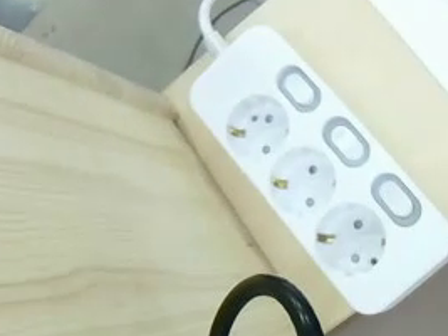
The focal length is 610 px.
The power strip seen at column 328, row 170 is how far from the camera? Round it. 33 cm, roughly.
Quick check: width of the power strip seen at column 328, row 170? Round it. I'd put it at 7 cm.
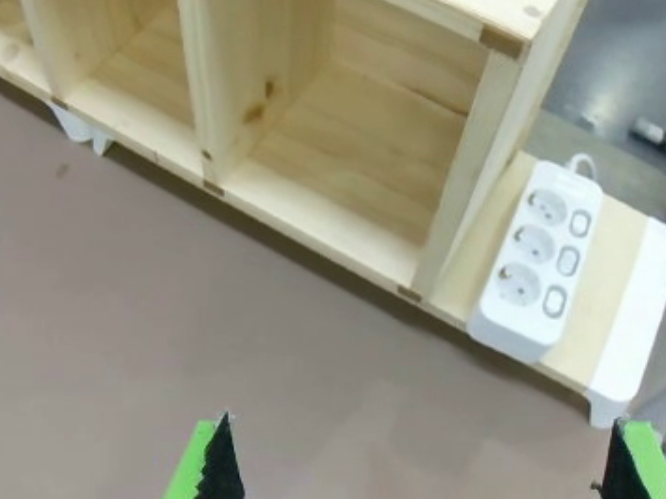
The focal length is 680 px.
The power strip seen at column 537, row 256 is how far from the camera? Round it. 54 cm, roughly.
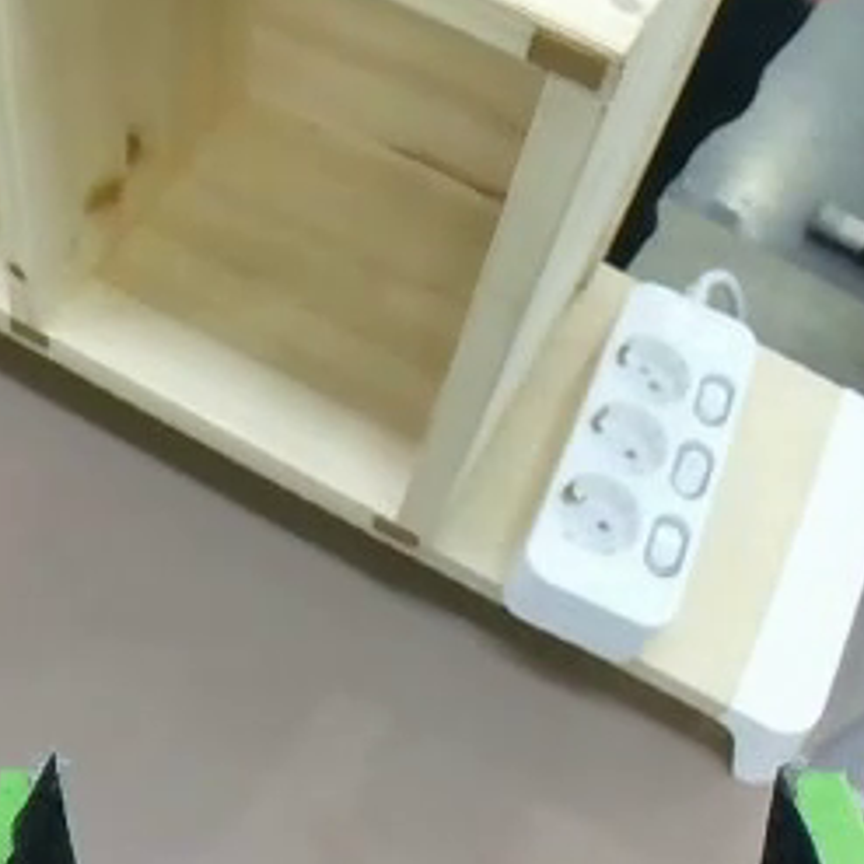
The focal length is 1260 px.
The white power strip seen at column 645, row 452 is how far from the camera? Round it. 55 cm, roughly.
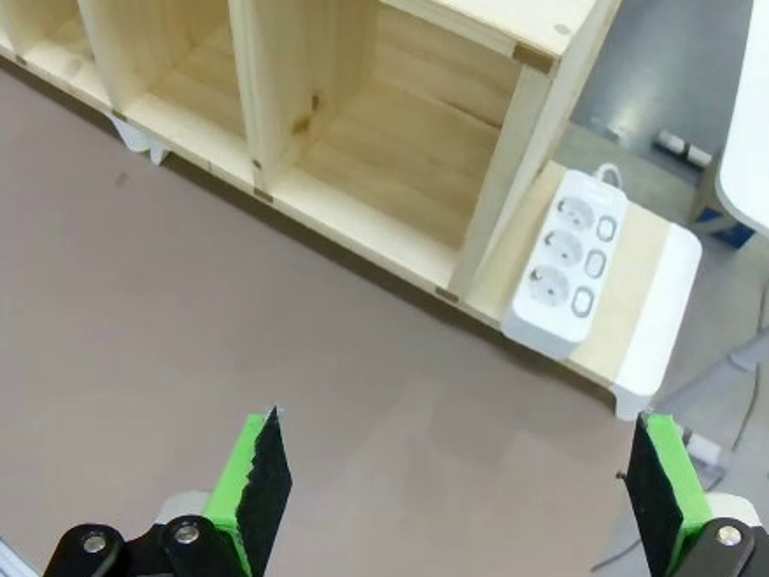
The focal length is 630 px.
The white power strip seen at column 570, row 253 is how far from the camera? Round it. 55 cm, roughly.
